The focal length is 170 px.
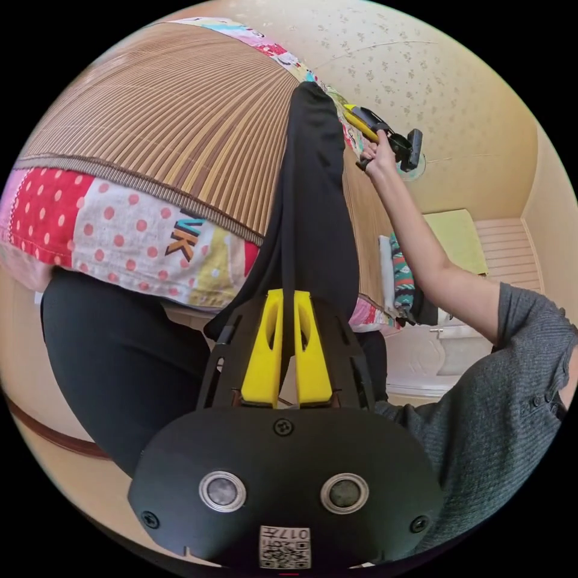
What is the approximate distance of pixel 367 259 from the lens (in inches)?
24.82

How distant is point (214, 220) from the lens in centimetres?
18.8

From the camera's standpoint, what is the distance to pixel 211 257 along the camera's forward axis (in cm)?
20.1

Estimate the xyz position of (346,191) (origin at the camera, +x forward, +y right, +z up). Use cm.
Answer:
(54.9, 20.4, 38.8)

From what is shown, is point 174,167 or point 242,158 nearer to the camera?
point 174,167

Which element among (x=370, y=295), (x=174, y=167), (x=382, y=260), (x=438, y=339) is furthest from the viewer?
(x=438, y=339)

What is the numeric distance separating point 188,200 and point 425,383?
3554 mm

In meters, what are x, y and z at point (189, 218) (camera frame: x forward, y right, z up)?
(0.165, -0.119, 0.090)

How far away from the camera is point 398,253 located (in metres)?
0.782

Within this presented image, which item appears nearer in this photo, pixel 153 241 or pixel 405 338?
pixel 153 241

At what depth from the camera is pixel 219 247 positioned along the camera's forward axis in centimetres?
20.5

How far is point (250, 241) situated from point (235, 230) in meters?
0.032

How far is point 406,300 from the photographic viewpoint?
0.706 m

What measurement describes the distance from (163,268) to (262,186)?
206 millimetres

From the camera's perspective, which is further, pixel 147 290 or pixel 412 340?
pixel 412 340

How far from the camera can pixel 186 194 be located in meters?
0.152

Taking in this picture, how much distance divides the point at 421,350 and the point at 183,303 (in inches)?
130.50

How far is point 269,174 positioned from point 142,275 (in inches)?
10.64

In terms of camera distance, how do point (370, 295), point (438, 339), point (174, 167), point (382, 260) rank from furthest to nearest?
point (438, 339) > point (382, 260) > point (370, 295) > point (174, 167)

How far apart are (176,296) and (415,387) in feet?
11.444

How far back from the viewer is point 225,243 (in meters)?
0.209

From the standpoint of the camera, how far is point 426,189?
1763mm

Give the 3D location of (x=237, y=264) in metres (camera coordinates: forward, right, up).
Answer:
(0.231, -0.077, 0.044)
